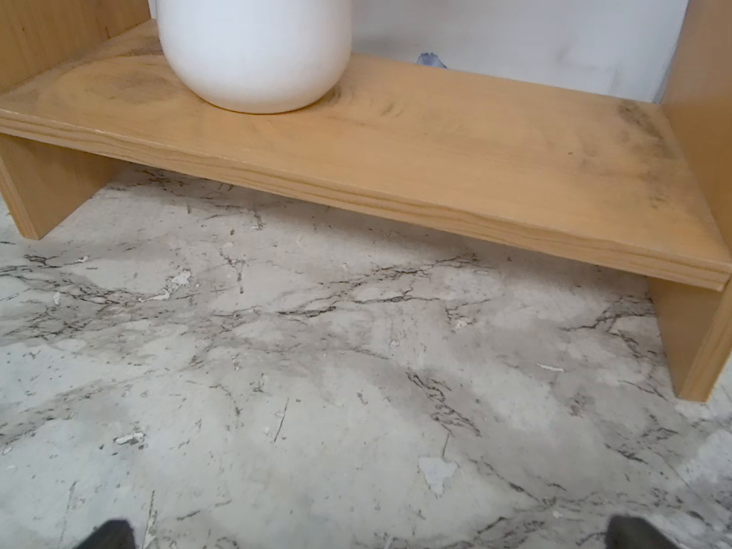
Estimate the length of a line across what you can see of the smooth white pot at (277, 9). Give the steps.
Actual size ≈ 9.1 cm
Edges: (157, 12), (351, 8)
Size in the image = sqrt((351 - 157)^2 + (12 - 8)^2) = 194 px
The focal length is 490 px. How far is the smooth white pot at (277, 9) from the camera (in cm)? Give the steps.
Depth = focal length * actual size / size in the image = 490 * 9.1 / 194 = 23.0 cm
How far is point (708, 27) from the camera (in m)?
0.24
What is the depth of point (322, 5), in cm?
22.7
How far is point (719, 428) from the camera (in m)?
0.23
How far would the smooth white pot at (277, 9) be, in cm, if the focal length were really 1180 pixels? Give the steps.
Depth = focal length * actual size / size in the image = 1180 * 9.1 / 194 = 55.4 cm
